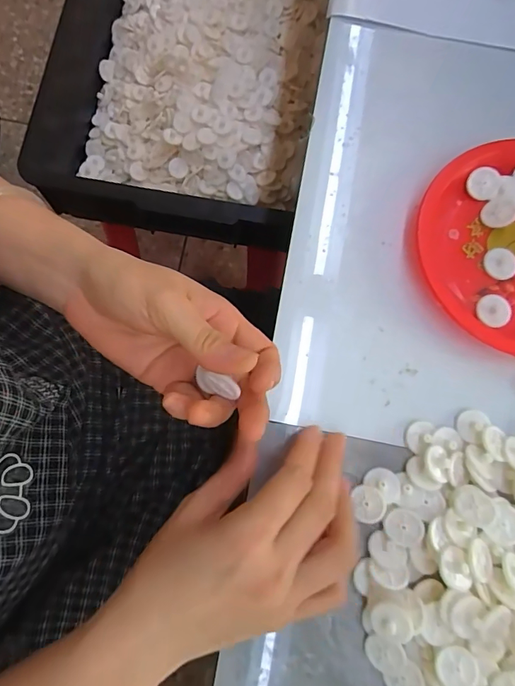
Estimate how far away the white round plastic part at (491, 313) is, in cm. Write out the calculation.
Edges: (475, 311), (512, 311)
True size ≈ 2.5 cm
Size in pixels = 512 - 475 = 37 px
Focal length ≈ 430 px
Distance from the camera = focal length * true size / size in pixels = 430 * 2.5 / 37 = 29.1 cm
